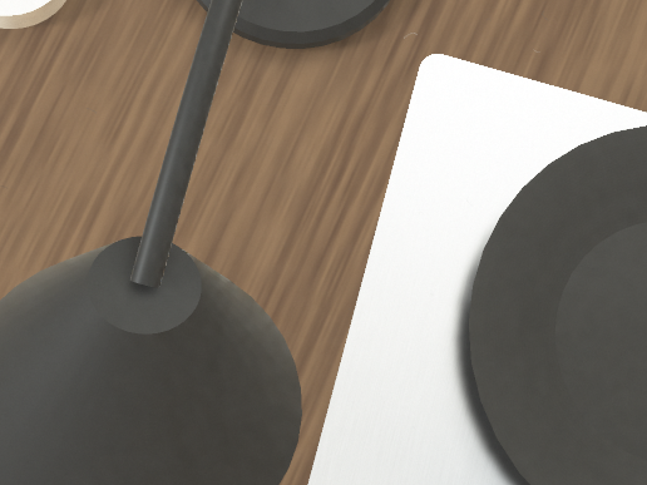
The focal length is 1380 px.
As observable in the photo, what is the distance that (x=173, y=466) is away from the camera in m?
0.504

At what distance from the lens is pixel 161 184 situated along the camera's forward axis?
1.573ft

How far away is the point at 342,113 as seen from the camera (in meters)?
0.762

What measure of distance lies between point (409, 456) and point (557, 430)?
0.079 meters

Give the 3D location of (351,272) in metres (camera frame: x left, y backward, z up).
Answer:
(-0.015, -0.742, -0.016)

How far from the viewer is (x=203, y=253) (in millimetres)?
738

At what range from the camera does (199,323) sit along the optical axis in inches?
19.10

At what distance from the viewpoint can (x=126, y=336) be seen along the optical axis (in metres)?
0.473

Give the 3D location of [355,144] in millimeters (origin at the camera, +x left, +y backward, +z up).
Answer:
(-18, -758, 54)

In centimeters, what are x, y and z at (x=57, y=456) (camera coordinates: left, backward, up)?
(9.7, -50.2, -7.8)

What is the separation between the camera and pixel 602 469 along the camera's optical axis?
0.719 m

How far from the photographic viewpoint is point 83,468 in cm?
50.1

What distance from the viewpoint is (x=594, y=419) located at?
731 mm

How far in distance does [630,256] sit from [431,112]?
0.135 meters

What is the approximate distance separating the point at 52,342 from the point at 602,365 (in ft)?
1.145
